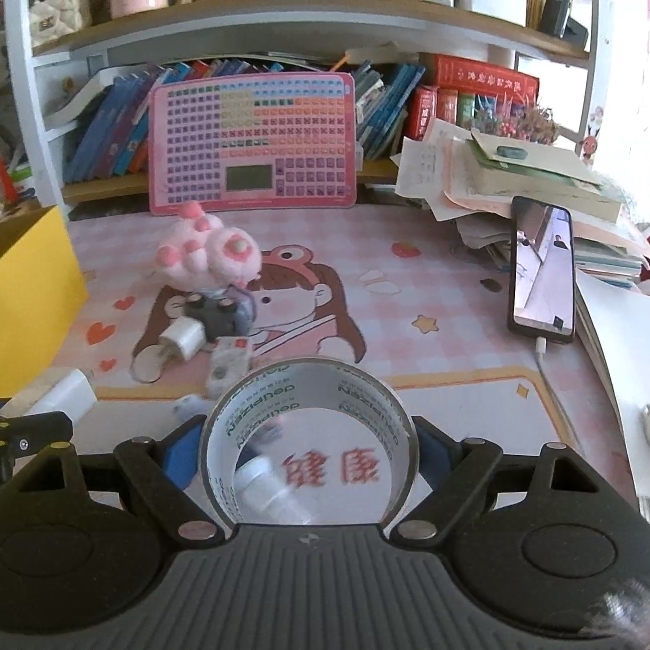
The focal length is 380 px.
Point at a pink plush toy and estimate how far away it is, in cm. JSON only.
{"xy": [203, 256], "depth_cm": 33.9}
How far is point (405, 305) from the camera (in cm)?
36.7
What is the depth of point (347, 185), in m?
0.524
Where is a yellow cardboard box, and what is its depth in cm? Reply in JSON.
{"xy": [3, 292], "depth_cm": 23.4}
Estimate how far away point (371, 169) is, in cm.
55.6
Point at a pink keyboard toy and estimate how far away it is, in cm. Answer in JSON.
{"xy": [273, 138], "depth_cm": 49.9}
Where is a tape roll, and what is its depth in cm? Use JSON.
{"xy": [306, 382], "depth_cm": 14.4}
